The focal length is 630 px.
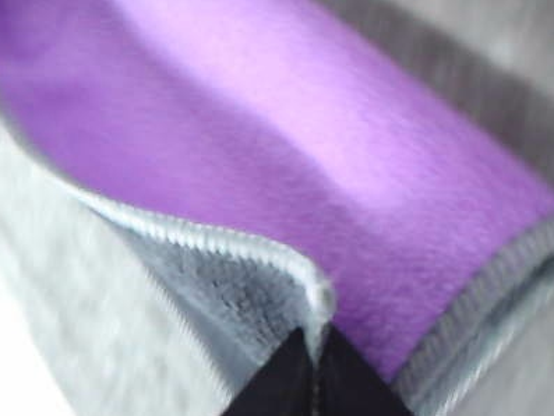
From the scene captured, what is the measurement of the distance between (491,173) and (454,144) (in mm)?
11

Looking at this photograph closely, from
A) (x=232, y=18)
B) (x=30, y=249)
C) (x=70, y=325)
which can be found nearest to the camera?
(x=232, y=18)

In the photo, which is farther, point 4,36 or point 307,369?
point 4,36

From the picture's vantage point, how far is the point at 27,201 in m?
0.360

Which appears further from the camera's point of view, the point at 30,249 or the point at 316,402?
the point at 30,249

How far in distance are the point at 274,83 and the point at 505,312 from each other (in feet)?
0.281

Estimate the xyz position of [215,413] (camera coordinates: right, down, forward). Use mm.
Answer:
(-24, 80, 251)

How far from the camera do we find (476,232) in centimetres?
13.5

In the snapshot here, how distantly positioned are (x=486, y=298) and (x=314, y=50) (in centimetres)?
8.0

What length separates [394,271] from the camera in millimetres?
142

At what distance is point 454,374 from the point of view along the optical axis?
13.9 centimetres

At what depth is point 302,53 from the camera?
17.1cm

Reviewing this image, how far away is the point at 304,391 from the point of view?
0.099m

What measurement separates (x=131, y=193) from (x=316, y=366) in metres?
0.100

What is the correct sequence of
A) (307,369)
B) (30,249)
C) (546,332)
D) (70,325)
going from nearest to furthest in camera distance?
(307,369)
(546,332)
(70,325)
(30,249)

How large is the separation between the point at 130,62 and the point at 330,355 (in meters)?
0.134

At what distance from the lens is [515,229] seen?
0.430ft

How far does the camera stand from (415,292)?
137mm

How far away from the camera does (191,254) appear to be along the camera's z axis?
0.147 meters

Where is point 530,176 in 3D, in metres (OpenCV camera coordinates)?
(0.055, -0.007, 0.134)

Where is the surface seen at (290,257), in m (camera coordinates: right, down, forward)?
(0.003, 0.010, 0.123)

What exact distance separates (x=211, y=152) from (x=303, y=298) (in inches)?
2.88
